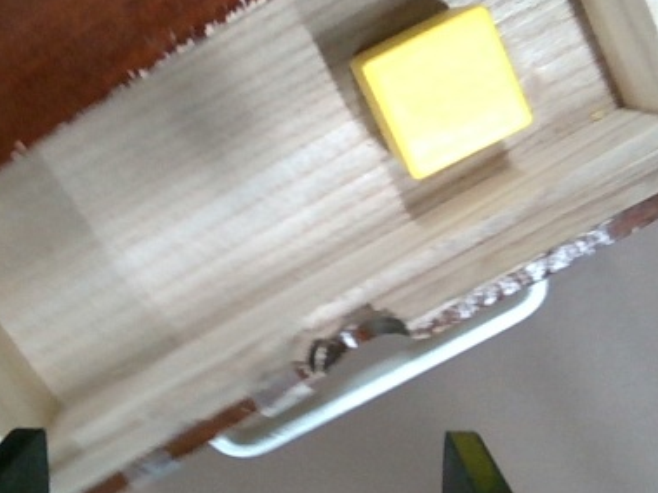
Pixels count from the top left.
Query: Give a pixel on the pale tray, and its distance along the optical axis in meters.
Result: <164, 240>, 0.303 metres
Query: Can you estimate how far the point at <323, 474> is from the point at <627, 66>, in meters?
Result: 0.338 metres
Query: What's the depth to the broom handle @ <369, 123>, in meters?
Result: broom handle not visible
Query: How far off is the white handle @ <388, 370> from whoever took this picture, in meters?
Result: 0.295 metres
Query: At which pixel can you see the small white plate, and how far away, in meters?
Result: no small white plate in this image
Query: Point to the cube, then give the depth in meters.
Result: <440, 89>, 0.243 metres
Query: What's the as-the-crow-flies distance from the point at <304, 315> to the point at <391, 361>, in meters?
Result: 0.045 metres
